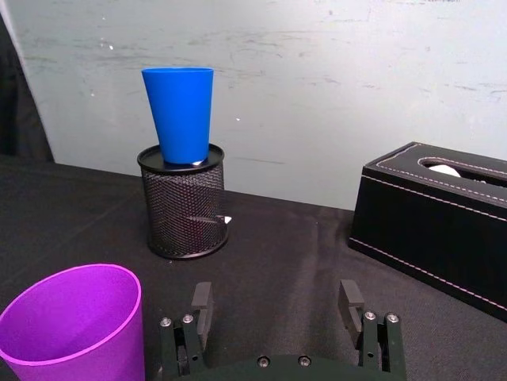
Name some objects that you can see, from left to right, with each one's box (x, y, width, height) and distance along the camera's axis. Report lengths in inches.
purple plastic cup: [0, 264, 145, 117], 7.5 in
black mesh pen holder: [138, 144, 89, 116], 11.4 in
blue plastic cup: [142, 67, 71, 97], 10.2 in
black leather tissue box: [349, 143, 158, 178], 10.4 in

